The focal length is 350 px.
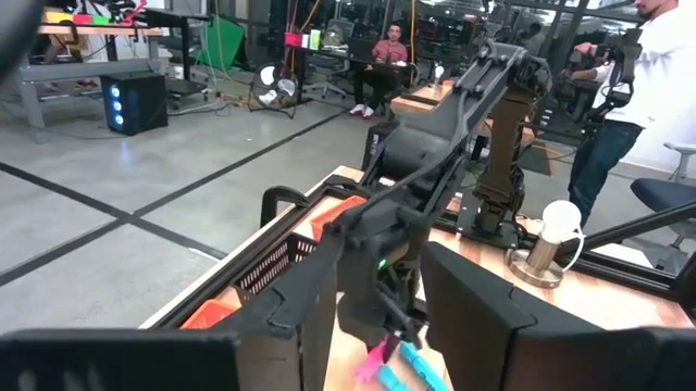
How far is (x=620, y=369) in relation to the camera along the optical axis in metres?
0.04

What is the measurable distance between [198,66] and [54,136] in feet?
8.57

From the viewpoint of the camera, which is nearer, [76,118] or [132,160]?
[132,160]

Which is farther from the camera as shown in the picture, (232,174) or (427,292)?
(232,174)

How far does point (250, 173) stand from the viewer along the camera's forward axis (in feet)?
9.54

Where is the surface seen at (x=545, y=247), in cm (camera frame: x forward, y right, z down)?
(63.4, 35.3, 8.7)

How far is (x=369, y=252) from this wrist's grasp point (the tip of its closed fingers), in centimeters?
18.1

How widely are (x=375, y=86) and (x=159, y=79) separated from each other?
2464 millimetres

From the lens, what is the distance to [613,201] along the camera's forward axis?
311.0 centimetres

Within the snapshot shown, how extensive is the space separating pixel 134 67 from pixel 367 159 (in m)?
2.46

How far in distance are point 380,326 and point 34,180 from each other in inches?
114.67

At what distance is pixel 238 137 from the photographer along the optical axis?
11.767 feet

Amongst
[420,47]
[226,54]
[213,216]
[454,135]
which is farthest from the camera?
[226,54]

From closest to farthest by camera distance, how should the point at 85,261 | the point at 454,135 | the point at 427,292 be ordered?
1. the point at 427,292
2. the point at 454,135
3. the point at 85,261

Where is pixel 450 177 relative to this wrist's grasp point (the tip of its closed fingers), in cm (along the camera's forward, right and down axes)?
(21.4, 8.2, -3.9)

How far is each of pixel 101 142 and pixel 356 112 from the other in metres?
3.03

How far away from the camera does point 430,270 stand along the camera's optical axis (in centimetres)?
9.7

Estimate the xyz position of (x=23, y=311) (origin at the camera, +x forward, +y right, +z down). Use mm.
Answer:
(1422, -1332, 458)

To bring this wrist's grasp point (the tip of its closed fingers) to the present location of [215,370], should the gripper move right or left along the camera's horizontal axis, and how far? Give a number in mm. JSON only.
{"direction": "left", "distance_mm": 24}

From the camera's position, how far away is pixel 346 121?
464.0 cm

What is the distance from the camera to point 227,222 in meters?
2.22

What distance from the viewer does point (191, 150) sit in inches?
123.62

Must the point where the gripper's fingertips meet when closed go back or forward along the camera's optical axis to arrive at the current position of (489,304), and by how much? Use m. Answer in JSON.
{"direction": "back", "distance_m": 0.043}

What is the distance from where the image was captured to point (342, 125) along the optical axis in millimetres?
4471

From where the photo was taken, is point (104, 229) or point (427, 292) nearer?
point (427, 292)

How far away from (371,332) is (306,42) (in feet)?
15.31

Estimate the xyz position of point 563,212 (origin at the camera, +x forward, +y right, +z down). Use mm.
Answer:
(600, 366, 23)
